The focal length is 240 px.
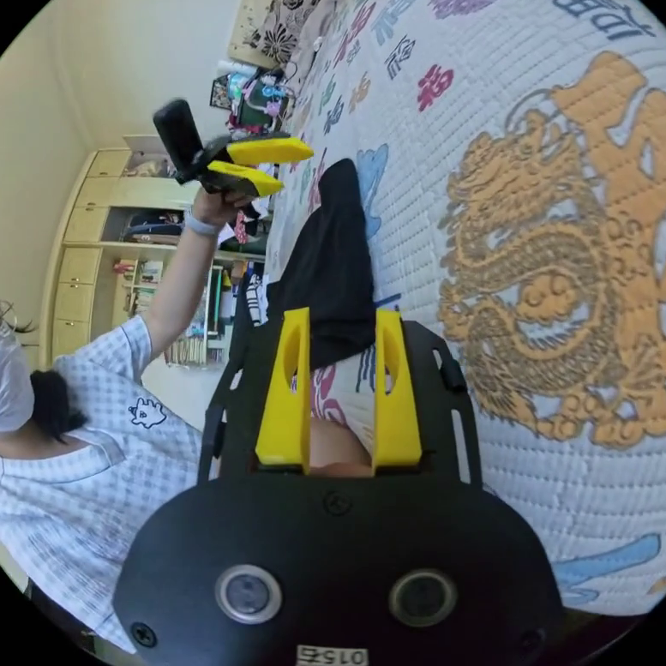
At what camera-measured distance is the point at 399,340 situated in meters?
0.096

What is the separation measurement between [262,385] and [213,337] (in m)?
2.747

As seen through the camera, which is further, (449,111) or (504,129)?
(449,111)

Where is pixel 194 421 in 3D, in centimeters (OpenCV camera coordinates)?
(-175.8, 113.1, 269.1)

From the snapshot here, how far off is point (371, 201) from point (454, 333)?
16.1cm

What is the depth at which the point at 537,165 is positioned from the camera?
0.071 meters

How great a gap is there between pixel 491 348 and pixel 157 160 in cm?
368.1

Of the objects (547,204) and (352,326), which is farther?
(352,326)

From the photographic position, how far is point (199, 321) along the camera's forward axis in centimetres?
249.6

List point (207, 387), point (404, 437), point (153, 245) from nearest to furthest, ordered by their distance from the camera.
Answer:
point (404, 437)
point (153, 245)
point (207, 387)

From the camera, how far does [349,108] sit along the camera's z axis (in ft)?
0.889

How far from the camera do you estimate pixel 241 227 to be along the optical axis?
63.04 inches

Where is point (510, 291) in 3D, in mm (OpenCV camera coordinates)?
(85, -19, 96)

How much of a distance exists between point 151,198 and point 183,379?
2167mm

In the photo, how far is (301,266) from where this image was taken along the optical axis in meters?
0.375

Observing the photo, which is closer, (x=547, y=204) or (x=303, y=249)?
(x=547, y=204)

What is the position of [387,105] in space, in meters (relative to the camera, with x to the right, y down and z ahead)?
(0.056, -0.241, 0.183)

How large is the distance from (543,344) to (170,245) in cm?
296.2

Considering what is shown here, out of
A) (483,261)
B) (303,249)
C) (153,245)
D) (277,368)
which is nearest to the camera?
(277,368)

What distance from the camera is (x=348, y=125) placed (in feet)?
0.888

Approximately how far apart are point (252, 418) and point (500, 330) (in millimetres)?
114

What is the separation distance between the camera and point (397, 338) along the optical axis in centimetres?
9.7

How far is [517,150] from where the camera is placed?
7.9cm
